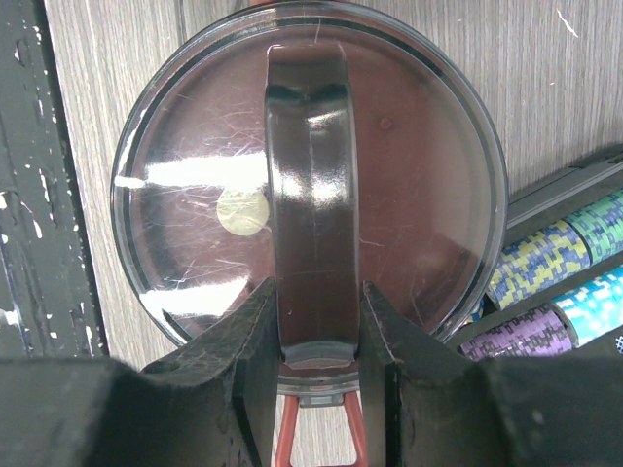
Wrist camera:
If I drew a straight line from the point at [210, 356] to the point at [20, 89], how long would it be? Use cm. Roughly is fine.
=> 33
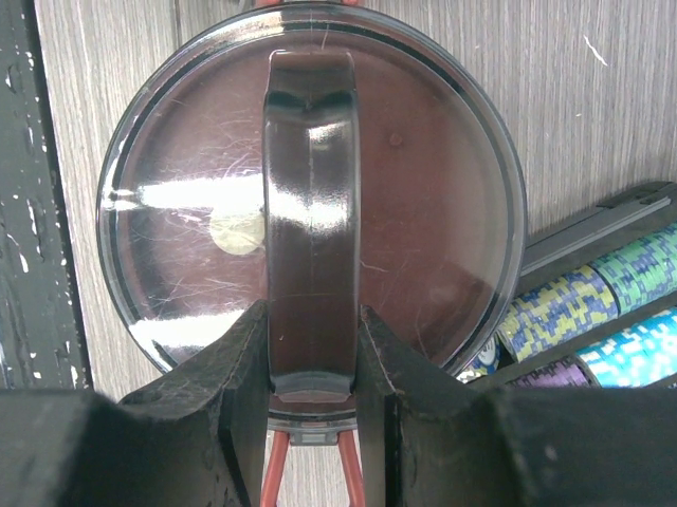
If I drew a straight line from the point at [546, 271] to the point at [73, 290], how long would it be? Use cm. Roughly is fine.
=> 33
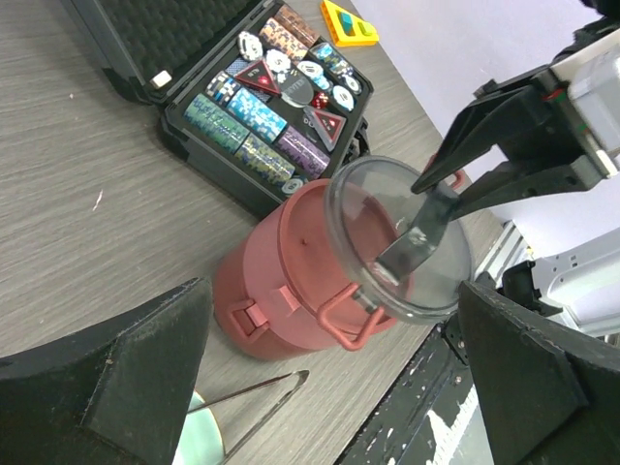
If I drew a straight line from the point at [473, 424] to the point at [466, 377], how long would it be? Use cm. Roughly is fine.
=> 7
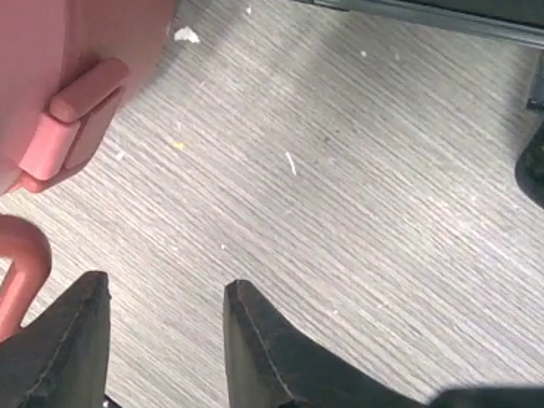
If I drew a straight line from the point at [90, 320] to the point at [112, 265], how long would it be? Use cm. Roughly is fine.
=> 20
